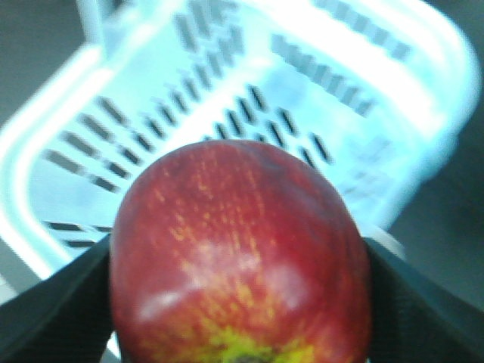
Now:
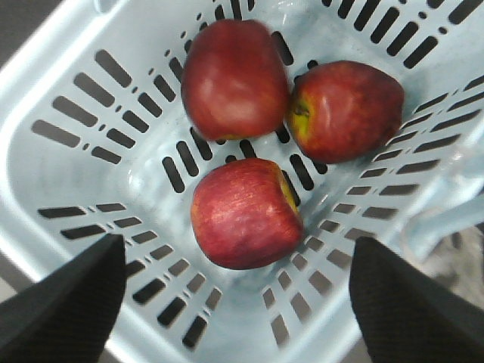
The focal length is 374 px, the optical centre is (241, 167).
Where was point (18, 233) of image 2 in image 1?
[30, 238]
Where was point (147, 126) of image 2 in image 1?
[143, 161]
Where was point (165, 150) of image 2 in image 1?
hidden
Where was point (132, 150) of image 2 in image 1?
[129, 181]
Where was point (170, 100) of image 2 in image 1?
[163, 140]
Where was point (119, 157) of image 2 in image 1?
[117, 187]
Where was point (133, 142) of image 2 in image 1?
[130, 174]
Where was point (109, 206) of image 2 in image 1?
[106, 228]
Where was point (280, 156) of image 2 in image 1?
hidden
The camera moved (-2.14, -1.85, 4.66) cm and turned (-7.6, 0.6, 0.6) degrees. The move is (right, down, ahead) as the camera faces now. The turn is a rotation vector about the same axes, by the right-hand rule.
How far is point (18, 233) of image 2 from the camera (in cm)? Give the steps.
Same point in image 1: (30, 238)
Lens distortion: small
Corrected for the turn = (30, 238) rotated by (7.6, -0.6, -0.6) degrees = (29, 190)
Parallax in y = 190 - 233 = -43 px
Pixels from centre = 190 - 167 = 23 px
Depth = (focal length * move down - pixels from centre * move ahead) / parallax = (374 * (-1.85) - 23 * 4.66) / (-43) = (-691.9 - 107.18) / (-43) = -799.08 / (-43) = 18.6 cm
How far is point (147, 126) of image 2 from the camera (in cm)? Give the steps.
Same point in image 1: (143, 161)
Lens distortion: small
Corrected for the turn = (143, 161) rotated by (7.6, -0.6, -0.6) degrees = (137, 112)
Parallax in y = 112 - 126 = -14 px
Pixels from centre = 112 - 167 = -55 px
Depth = (focal length * move down - pixels from centre * move ahead) / parallax = (374 * (-1.85) - (-55) * 4.66) / (-14) = (-691.9 - (-256.3)) / (-14) = -435.6 / (-14) = 31.1 cm
